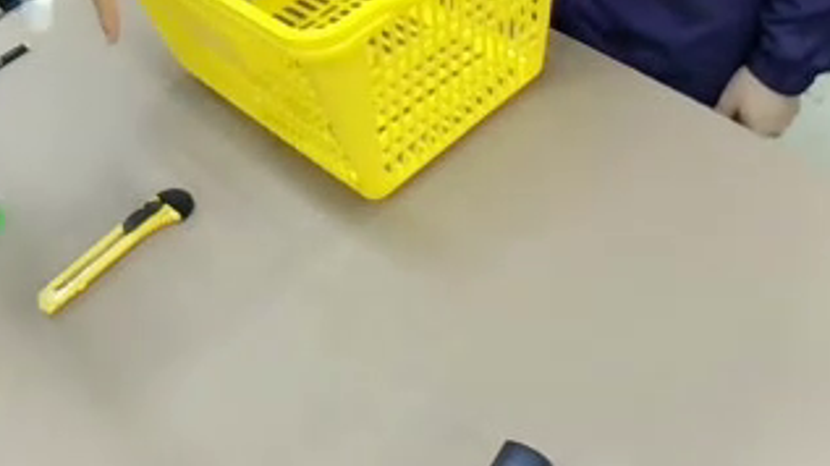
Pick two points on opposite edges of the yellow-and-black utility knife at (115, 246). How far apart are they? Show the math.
Physical span ≈ 14.5 cm
Edge pixels: (38, 303), (189, 193)
Span in the image = √((189 - 38)² + (303 - 193)²) = 187 px
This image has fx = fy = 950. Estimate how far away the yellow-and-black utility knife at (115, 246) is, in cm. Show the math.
Distance = focal length · physical span / span in the image = 950 · 14.5 / 187 = 73.7 cm
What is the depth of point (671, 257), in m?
0.623
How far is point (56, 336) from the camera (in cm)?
67.9
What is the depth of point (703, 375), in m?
0.561
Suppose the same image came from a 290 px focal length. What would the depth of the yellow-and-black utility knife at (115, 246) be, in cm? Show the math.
Distance = focal length · physical span / span in the image = 290 · 14.5 / 187 = 22.5 cm
